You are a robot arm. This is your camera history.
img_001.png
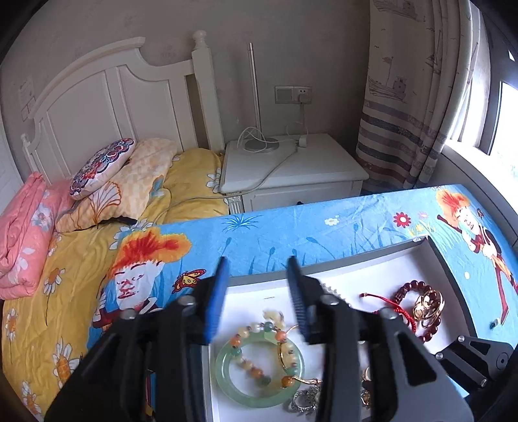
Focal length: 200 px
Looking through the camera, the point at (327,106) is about 83.0 centimeters away.
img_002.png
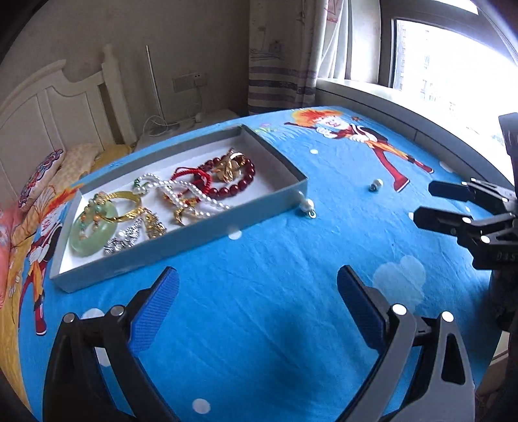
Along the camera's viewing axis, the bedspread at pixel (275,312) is 13.1 centimeters out.
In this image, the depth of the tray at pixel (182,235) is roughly 15.5 centimeters.
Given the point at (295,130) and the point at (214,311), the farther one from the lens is the point at (295,130).
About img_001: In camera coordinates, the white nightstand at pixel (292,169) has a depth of 66.6 centimeters.
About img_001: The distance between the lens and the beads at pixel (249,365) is 14.7 centimeters.
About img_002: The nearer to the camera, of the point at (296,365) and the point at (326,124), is the point at (296,365).
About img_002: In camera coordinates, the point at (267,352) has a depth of 11.0 centimeters.
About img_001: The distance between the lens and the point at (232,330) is 17.6 centimeters.
